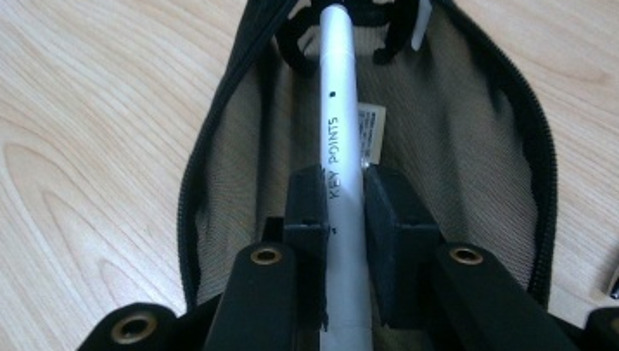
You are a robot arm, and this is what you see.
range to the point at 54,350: 154 mm
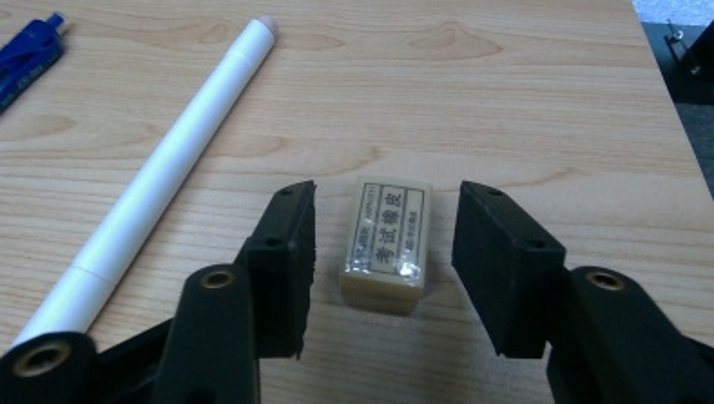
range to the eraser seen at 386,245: 106 mm
